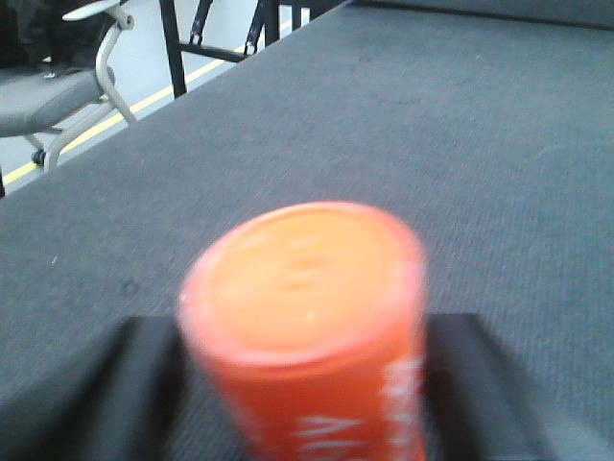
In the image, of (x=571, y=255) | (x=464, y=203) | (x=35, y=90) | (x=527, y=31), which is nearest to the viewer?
(x=571, y=255)

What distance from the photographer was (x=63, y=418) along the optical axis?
0.074 meters

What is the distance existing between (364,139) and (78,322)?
0.600 ft

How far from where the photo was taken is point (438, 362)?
93mm

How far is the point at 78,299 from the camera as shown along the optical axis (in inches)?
7.20

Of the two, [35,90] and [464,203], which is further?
[35,90]

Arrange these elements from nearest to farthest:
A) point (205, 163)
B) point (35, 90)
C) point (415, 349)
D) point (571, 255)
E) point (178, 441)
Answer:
point (415, 349), point (178, 441), point (571, 255), point (205, 163), point (35, 90)

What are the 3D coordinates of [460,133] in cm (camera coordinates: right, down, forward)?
(9.9, -4.9, 29.3)

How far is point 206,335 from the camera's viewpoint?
9.7 cm

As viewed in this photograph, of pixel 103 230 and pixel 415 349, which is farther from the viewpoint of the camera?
pixel 103 230

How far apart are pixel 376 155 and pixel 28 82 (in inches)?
53.59

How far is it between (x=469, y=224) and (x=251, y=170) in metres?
0.114

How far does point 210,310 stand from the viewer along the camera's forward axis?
0.335ft

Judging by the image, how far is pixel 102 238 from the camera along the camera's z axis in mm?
211

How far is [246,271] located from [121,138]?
0.679 ft

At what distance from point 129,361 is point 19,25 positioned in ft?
5.015

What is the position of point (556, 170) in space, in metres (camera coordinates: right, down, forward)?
(0.140, -0.023, 0.261)

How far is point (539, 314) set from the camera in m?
0.180

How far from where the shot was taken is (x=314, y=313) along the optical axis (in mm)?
96

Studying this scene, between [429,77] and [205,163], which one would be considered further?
[429,77]

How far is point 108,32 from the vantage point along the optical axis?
1356mm

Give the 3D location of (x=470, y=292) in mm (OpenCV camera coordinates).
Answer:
(67, 31, 188)

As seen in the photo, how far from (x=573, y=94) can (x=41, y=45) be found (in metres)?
1.449
